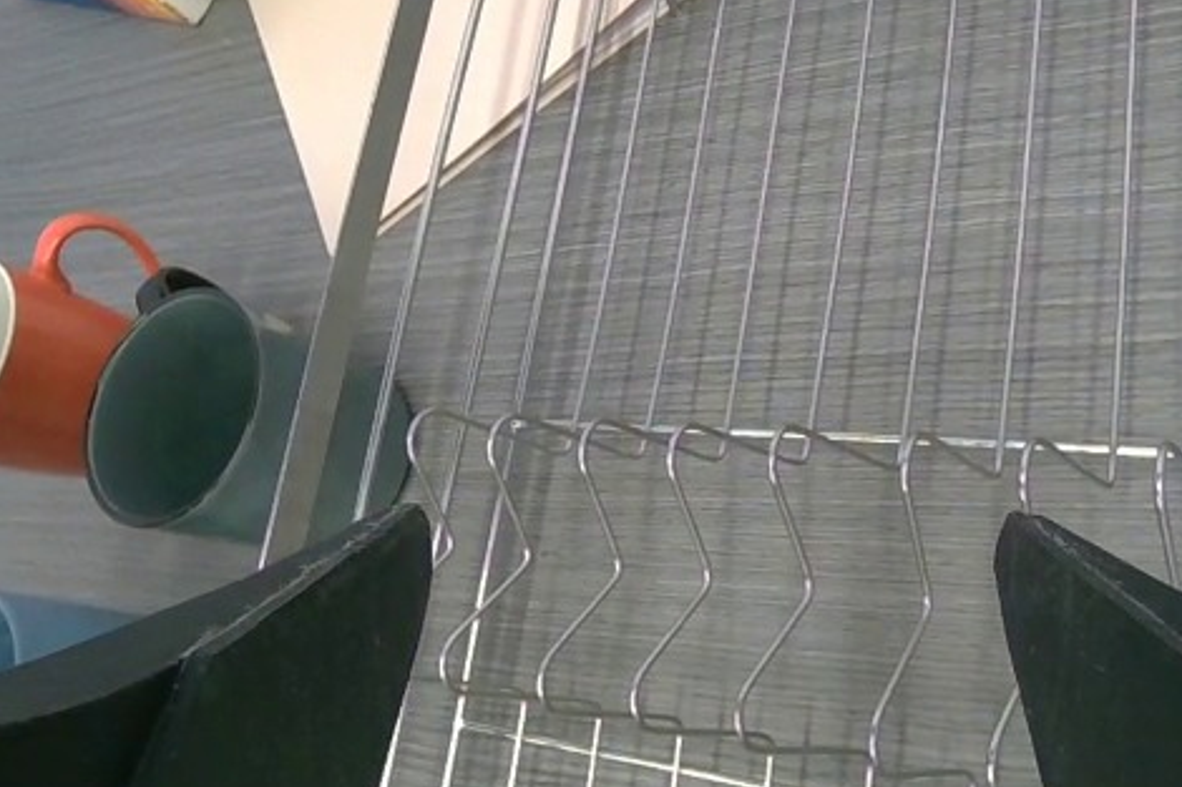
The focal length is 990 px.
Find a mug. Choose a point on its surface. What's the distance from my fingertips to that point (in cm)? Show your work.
Where the fingertips would meet: at (707, 537), depth ~ 14.9 cm
Mug: at (13, 350), depth ~ 37.6 cm
Forward = object depth - fingertip depth = 37.6 - 14.9 = 22.7 cm
Right of the fingertips ~ -27.2 cm
Down from the fingertips ~ -4.4 cm
Total distance = sqrt(forward**2 + right**2 + down**2) = sqrt(22.7**2 + (-27.2)**2 + (-4.4)**2) = 35.7 cm
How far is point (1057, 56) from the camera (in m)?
0.34
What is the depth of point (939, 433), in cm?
32.5
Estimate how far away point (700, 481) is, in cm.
35.5
